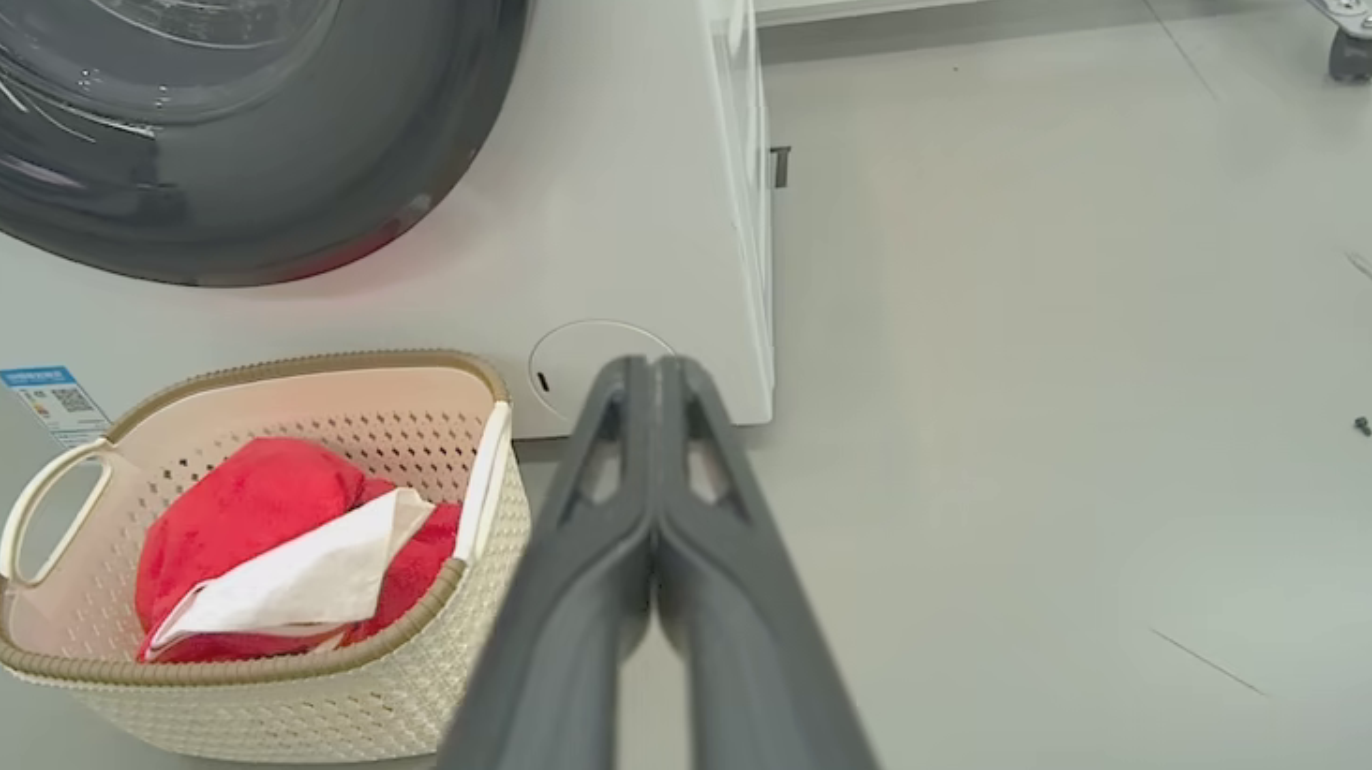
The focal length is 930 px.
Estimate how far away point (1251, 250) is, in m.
0.69
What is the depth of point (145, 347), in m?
0.63
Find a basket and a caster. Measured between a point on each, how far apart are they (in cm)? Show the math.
Basket: at (403, 411), depth ~ 59.2 cm
Caster: at (1354, 60), depth ~ 82.0 cm
Offset in the image plane ~ 85.2 cm
Depth offset = 82.0 - 59.2 = 22.8 cm
Total distance = sqrt(offset in the image plane**2 + depth offset**2) = sqrt(85.2**2 + 22.8**2) = 88.2 cm
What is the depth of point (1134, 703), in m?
0.46
